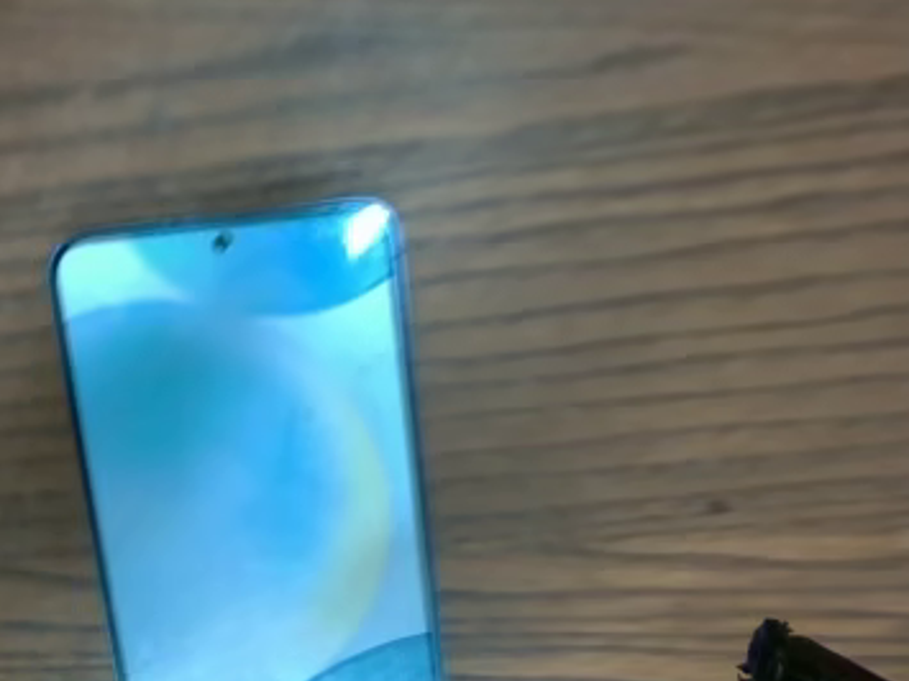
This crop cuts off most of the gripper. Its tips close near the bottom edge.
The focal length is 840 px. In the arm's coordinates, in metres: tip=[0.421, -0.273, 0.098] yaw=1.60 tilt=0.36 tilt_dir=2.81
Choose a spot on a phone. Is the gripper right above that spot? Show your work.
Phone: pixel (257, 505)
Where the gripper would land: (302, 477)
Error right in the image ≈ -0.009 m
Error up in the image ≈ -0.007 m
Image right, in the arm's axes = (cos(yaw), sin(yaw)) = (cos(1.60), sin(1.60)) = (-0.029, 1.000)
Image up, in the arm's axes = (-sin(yaw), cos(yaw)) = (-1.000, -0.029)
Move = error right · image right + error up · image up = -0.009 · (-0.029, 1.000) + (-0.007) · (-1.000, -0.029) = (0.007, -0.009) m
New position = tip + move = (0.421, -0.273) + (0.007, -0.009) = (0.428, -0.282) m
Distance to move = √(0.007² + (-0.009)²) = 0.011 m
Lined up (within 0.02 m)? 0.011 < 0.02, so yes
